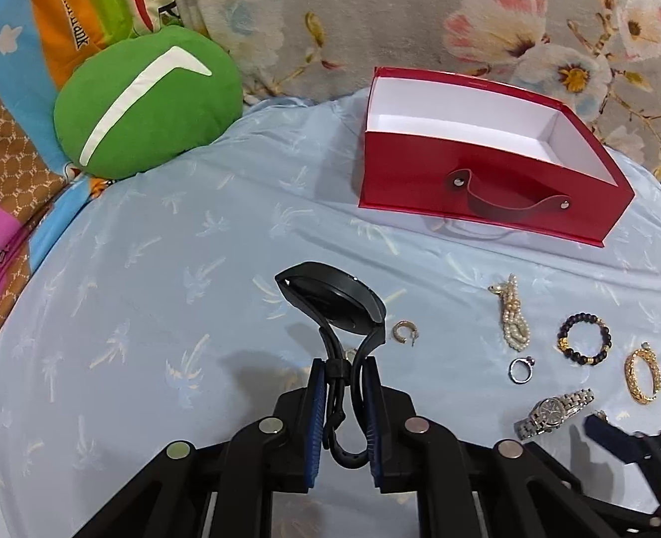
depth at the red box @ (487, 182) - 27.1 centimeters.
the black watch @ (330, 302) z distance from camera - 13.1 centimeters.
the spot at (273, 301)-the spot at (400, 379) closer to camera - The spot at (400, 379).
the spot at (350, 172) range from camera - 37.7 centimeters.
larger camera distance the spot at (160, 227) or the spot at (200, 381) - The spot at (160, 227).
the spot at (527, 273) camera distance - 25.7 centimeters.
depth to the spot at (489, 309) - 23.2 centimeters.
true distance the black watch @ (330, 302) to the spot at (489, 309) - 16.9 centimeters.
